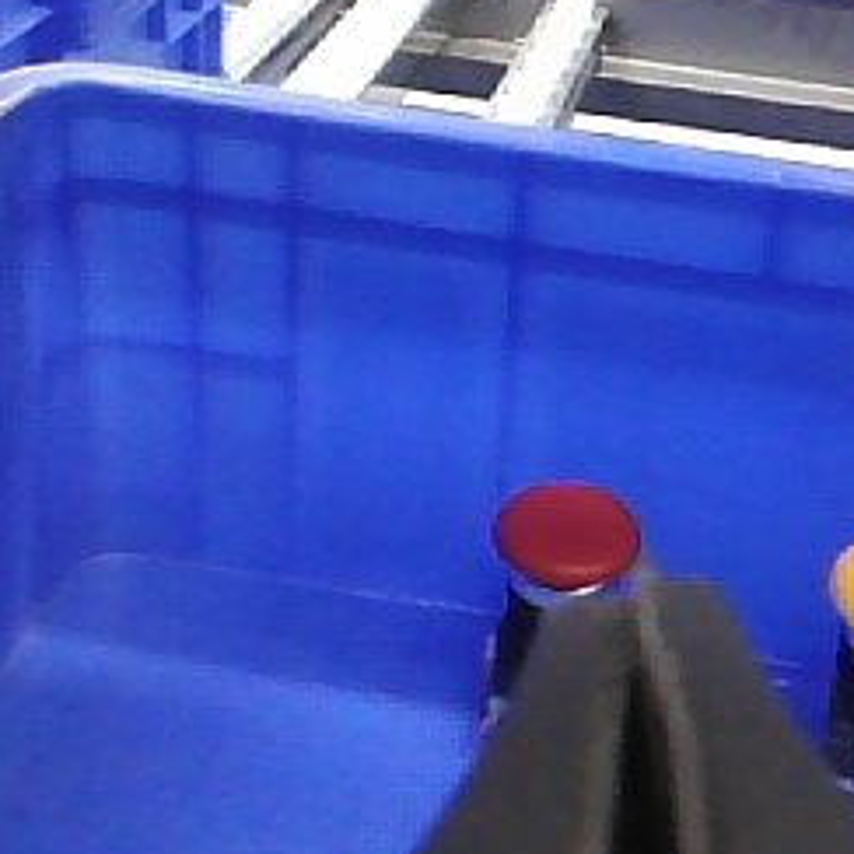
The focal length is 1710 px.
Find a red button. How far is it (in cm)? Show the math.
Pixel: (568, 537)
Edge pixels: (495, 535), (638, 535)
Size in the image = 638 - 495 = 143 px
Real size ~ 3.6 cm
Distance = focal length * real size / size in the image = 1710 * 3.6 / 143 = 43.0 cm
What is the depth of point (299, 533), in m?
0.510
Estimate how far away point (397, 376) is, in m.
0.481
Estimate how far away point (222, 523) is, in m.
0.513
